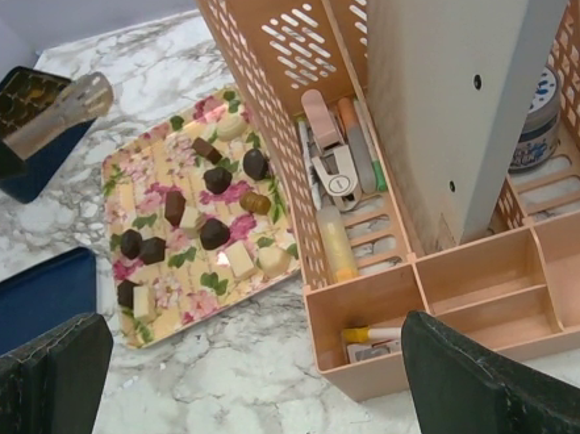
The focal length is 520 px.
(1) How far left or right of the fingertips is the floral tray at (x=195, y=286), in centimeters? No need to be exact. Digits only. Use signs: + is left.
Solution: +7
(2) Along the approach direction, how far must the gripper still advance to reach the floral tray, in centimeters? No need to be exact. Digits only.
Solution: 24
